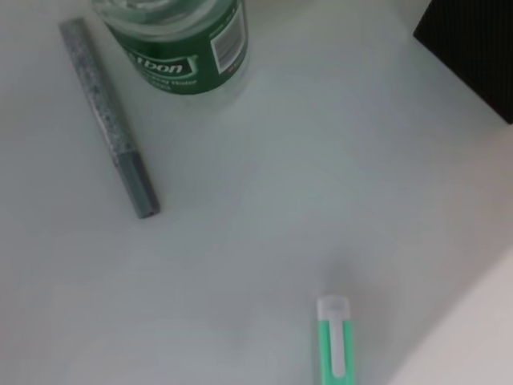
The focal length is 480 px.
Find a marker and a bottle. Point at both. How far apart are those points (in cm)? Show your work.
Marker: at (127, 160), depth: about 24.0 cm
Bottle: at (186, 44), depth: about 18.0 cm
Offset in the image plane: about 5.4 cm
Depth offset = 24.0 - 18.0 = 6.0 cm
Distance = sqrt(offset in the image plane^2 + depth offset^2) = sqrt(5.4^2 + 6.0^2) = 8.1 cm
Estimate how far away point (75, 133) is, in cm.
25.1
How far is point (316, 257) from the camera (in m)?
0.239
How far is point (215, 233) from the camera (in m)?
0.242
